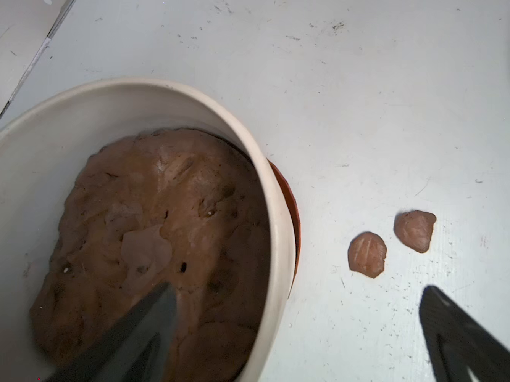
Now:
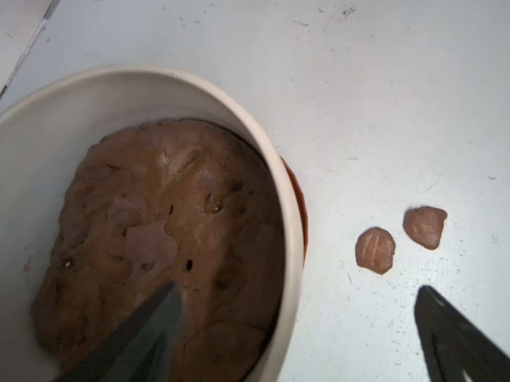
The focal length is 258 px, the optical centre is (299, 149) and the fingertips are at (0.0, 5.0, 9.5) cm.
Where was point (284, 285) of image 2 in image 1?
[269, 280]
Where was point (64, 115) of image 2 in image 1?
[66, 126]
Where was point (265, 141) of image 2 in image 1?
[252, 146]
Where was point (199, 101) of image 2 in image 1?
[193, 111]
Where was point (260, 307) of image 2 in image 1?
[251, 306]
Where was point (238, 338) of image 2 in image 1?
[229, 337]
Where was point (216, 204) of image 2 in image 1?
[209, 209]
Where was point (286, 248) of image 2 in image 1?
[272, 243]
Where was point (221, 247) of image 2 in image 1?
[214, 250]
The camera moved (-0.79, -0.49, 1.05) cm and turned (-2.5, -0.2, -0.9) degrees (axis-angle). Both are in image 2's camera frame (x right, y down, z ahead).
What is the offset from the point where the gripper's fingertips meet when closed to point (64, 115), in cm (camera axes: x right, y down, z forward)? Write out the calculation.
In image 1: (66, 126)
Lens distortion: small
Without the rotation = (66, 126) rotated by (2.5, 0.2, 0.9) degrees = (67, 111)
Parallax in y = 111 − 115 = -4 px, too small to triangulate
Depth by eye ≈ 16.4 cm
Right of the camera ≈ -15.0 cm
Down from the camera ≈ -2.0 cm
From the fingertips = (right, down, depth) − fingertips = (-15.0, -2.0, 16.4) − (0.0, 5.0, 9.5) = (-15.0, -7.0, 6.9) cm
Would closing now pinch that exact spot? no
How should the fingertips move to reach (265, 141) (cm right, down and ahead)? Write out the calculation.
In image 1: (252, 146)
Lens distortion: small
Without the rotation = (252, 146) rotated by (2.5, 0.2, 0.9) degrees = (253, 134)
Parallax in x = 253 − 265 = -12 px
Pixels from centre = 253 − 299 = -46 px
Depth = (focal length × move right − pixels from centre × move ahead) ÷ parallax = (258 × (-0.79) − (-46) × 1.05) ÷ (-12) = (-203.82 − (-48.3)) ÷ (-12) = -155.52 ÷ (-12) = 13.0 cm
Right of the camera = (x − centre x) × depth ÷ focal length = (265 − 299) × 13.0 ÷ 258 = -1.7 cm
Down from the camera = (y − centre y) × depth ÷ focal length = (141 − 149) × 13.0 ÷ 258 = -0.4 cm
From the fingertips = (right, down, depth) − fingertips = (-1.7, -0.4, 13.0) − (0.0, 5.0, 9.5) = (-1.7, -5.4, 3.5) cm
Would closing now pinch that exact spot? no
